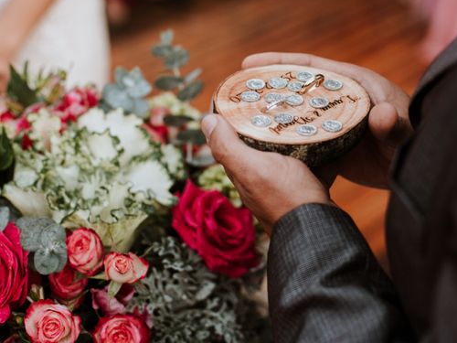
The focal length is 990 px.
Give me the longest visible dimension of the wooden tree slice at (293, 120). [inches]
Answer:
4.9 in
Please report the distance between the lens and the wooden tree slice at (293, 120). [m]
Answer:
0.784 m
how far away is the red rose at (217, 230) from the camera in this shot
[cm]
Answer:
81.1 cm
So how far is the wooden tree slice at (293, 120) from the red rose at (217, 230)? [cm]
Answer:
11.3 cm
